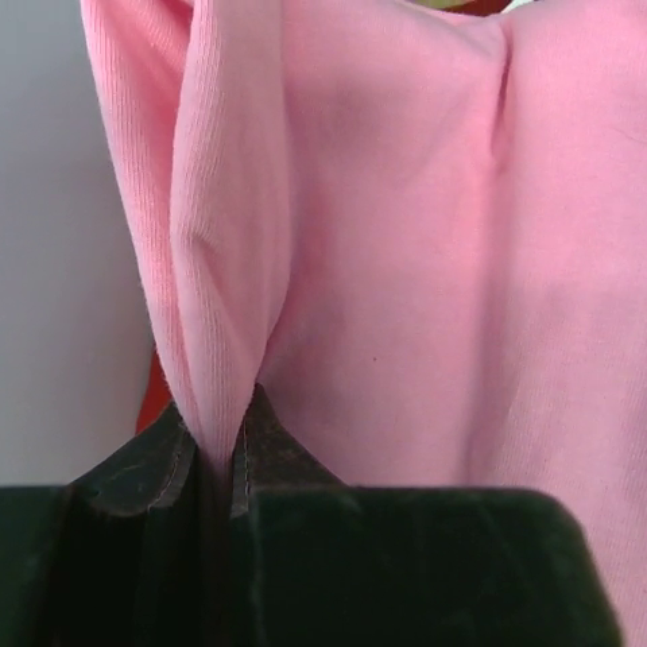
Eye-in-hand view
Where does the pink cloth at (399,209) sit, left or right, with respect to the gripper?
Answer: My answer: right.
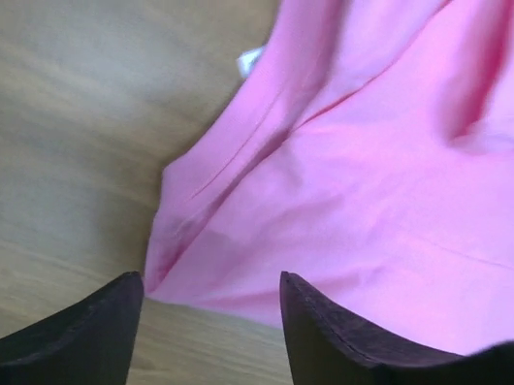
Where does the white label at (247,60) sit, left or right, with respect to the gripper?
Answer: My answer: right.
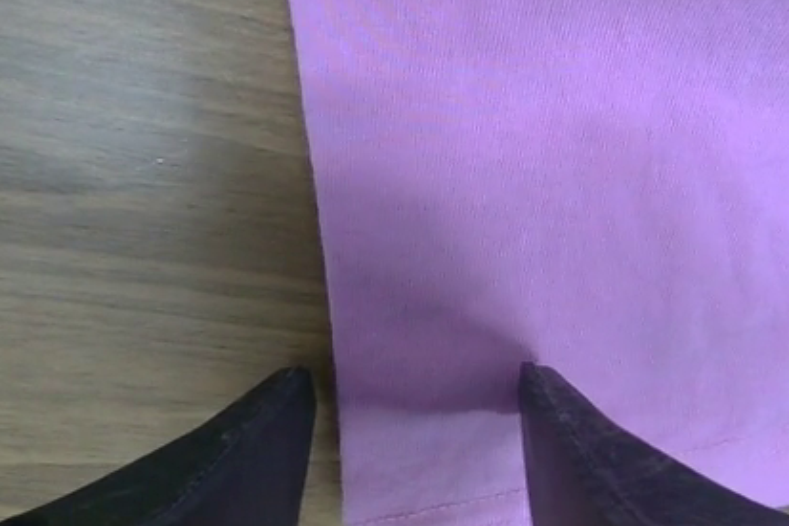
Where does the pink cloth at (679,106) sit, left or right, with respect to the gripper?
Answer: My answer: right.
